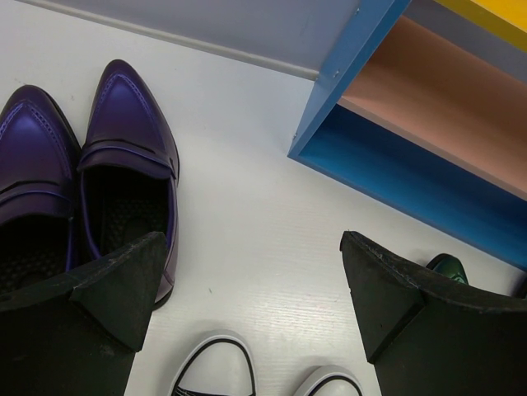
With a reach of 3 inches from the fingertips, would the gripper be unable to touch the sneaker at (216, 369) without moving the arm?
1: Yes
2: No
1: Yes
Tell me, which is farther from the gripper's fingertips: the purple shoe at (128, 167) or the yellow board at (504, 16)?
1: the yellow board
2: the purple shoe
1: the yellow board
In terms of the image's left and right, which way does the sneaker go to reach the glossy dark green loafer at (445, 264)?
1: left
2: right
2: right
To get the glossy dark green loafer onto the purple shoe, is the required image direction down or up?
1: down
2: up
2: up
If the camera-carrying gripper advances 7.5 inches, do the fingertips travel past the point even with the glossy dark green loafer?
1: No
2: Yes
2: Yes
